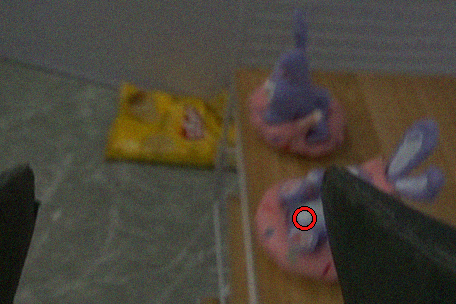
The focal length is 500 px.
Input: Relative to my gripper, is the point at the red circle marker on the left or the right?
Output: right
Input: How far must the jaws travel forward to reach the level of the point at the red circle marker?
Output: 0.042 meters
